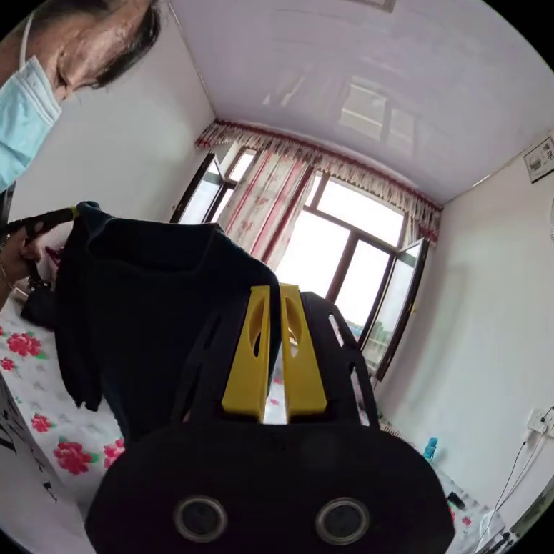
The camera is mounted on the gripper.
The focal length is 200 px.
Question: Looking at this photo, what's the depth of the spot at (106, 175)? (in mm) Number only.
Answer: 1293

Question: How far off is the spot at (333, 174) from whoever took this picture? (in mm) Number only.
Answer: 2408

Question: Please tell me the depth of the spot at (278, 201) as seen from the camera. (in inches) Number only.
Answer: 95.7

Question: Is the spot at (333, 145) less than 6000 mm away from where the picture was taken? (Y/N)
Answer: Y

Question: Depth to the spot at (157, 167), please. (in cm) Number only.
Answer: 186.3

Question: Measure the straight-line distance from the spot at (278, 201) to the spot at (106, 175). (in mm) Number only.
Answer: 1931

